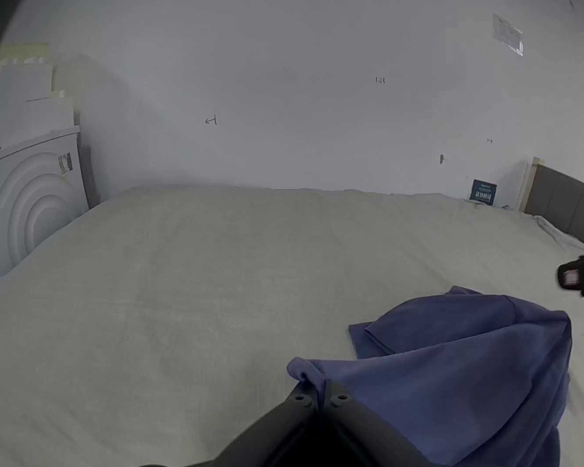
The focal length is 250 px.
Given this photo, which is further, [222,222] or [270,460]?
[222,222]

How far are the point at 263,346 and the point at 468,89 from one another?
128.0 centimetres

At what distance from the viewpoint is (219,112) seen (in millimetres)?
903

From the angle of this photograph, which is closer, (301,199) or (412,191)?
(301,199)

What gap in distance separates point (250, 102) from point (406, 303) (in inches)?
35.55

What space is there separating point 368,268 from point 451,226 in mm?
425

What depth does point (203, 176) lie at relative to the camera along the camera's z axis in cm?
100.2

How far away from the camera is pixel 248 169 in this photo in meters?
0.998

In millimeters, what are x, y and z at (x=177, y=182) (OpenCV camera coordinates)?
(-496, -233, 1008)

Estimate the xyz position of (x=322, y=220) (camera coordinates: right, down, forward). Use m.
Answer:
(0.076, -0.034, 0.622)

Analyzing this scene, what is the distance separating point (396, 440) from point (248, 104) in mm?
1037

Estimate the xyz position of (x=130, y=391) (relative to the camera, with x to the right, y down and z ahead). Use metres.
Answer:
(-0.178, 0.156, 0.192)

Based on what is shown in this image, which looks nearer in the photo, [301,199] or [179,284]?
[179,284]

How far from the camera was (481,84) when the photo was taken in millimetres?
811

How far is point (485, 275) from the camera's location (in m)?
0.411

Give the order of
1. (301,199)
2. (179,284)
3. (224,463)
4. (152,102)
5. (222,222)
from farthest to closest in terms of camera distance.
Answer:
(152,102), (301,199), (222,222), (179,284), (224,463)

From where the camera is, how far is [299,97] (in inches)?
34.96

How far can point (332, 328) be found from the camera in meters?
0.290

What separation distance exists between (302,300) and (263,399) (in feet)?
0.515

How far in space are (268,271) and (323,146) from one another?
2.355ft

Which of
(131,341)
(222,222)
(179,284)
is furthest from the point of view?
(222,222)

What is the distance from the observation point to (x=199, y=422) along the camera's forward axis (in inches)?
6.88

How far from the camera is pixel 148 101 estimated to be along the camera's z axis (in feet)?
2.814
